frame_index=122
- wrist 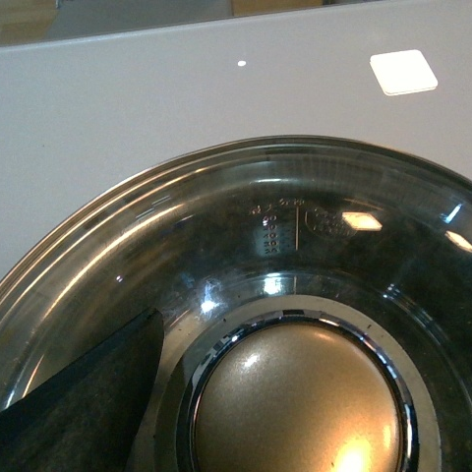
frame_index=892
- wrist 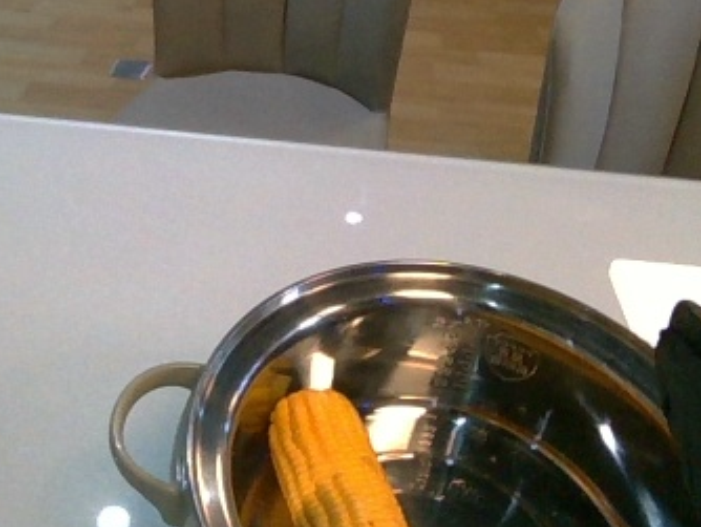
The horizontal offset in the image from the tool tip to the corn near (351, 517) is 4 centimetres right.
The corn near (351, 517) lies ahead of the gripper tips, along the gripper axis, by 15 centimetres.
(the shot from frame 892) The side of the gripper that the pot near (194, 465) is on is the left.
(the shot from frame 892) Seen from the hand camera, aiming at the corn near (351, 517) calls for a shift down.
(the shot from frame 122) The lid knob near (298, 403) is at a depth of 8 centimetres.
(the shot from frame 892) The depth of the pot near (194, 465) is 35 centimetres.
